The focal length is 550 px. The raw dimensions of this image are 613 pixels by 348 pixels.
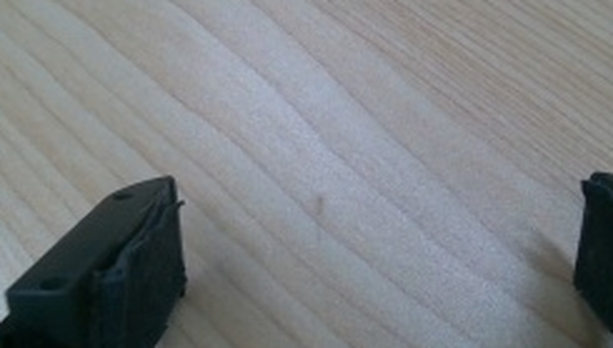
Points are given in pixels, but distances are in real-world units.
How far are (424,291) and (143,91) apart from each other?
0.082 m

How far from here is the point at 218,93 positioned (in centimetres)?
13.4

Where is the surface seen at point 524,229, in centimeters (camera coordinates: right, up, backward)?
(4.7, -1.2, -11.5)

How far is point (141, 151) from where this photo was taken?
0.421 feet

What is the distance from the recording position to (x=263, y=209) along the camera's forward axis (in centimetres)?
12.0

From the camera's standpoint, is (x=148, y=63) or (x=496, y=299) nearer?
(x=496, y=299)

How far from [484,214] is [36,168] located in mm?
101

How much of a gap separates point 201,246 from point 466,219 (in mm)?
57

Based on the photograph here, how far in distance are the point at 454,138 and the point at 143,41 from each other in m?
0.082

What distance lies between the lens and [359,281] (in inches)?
4.41

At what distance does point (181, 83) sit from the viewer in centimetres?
13.6

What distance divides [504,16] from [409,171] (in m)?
0.052

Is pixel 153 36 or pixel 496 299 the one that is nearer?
pixel 496 299

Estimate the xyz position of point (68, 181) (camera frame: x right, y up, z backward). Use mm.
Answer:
(-54, -2, -126)

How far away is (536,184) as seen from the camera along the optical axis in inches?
4.71

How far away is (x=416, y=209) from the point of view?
0.119m

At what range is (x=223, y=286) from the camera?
11.3cm

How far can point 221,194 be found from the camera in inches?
4.83

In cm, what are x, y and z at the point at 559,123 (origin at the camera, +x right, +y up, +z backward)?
(6.0, 1.2, -12.5)
